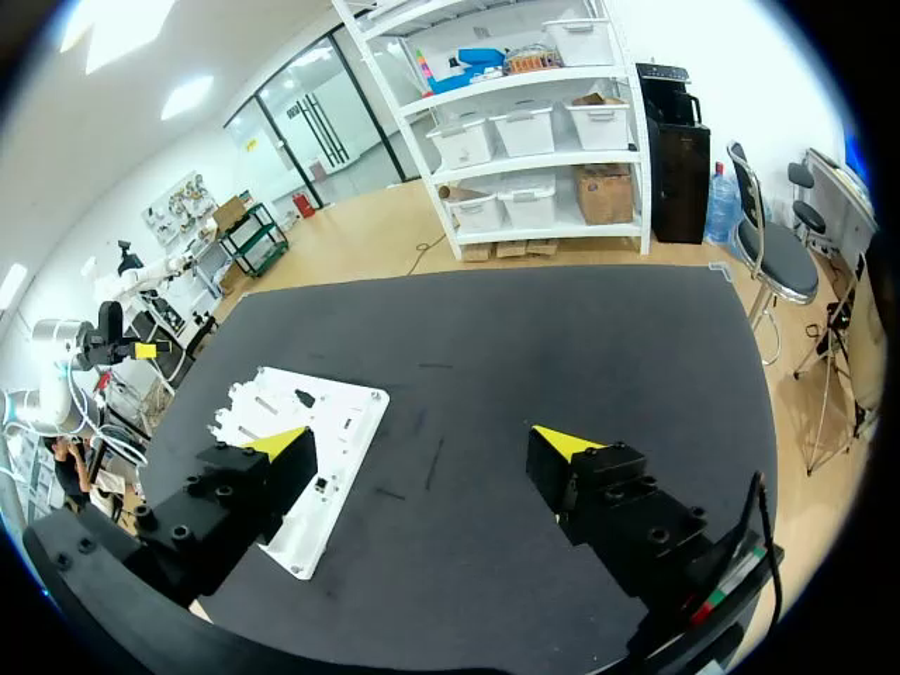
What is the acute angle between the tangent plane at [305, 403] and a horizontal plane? 7°
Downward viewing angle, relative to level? 45°
